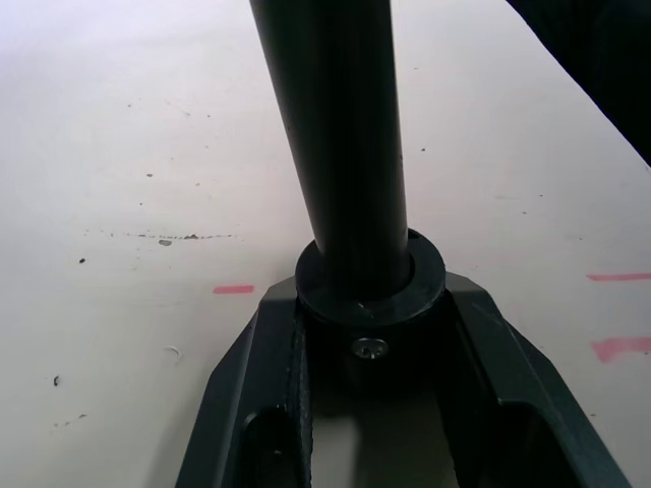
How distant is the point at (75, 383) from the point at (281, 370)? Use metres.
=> 0.066 m.
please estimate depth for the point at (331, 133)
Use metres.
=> 0.056 m.
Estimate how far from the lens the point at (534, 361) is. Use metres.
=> 0.063 m.
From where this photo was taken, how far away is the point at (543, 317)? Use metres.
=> 0.100 m.
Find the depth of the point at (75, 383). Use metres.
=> 0.096 m.
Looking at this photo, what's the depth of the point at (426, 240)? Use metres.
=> 0.080 m.
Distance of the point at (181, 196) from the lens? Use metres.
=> 0.140 m.
